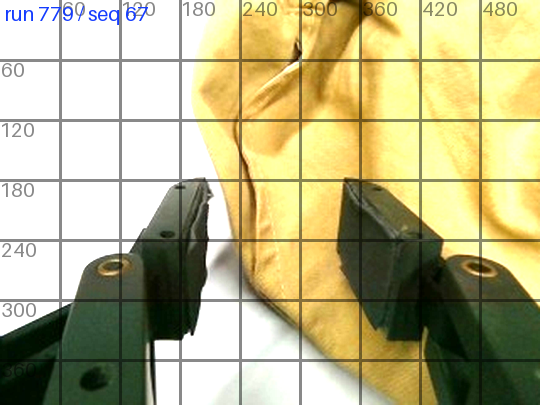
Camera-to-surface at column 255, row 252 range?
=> Looking through the camera, the surface at column 255, row 252 is about 0.100 m away.
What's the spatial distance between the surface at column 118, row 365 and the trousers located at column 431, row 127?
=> The surface at column 118, row 365 and the trousers located at column 431, row 127 sit about 0.121 m from each other.
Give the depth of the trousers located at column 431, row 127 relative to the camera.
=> The distance between the lens and the trousers located at column 431, row 127 is 0.130 m.
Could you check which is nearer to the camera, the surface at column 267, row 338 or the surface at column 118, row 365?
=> Of the two, the surface at column 267, row 338 and the surface at column 118, row 365, the one nearest the camera is the surface at column 118, row 365.
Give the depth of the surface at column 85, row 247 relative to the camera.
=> The photo places the surface at column 85, row 247 at a depth of 0.116 m.
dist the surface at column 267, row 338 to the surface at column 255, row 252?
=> Straight-line distance, the surface at column 267, row 338 to the surface at column 255, row 252: 0.025 m.
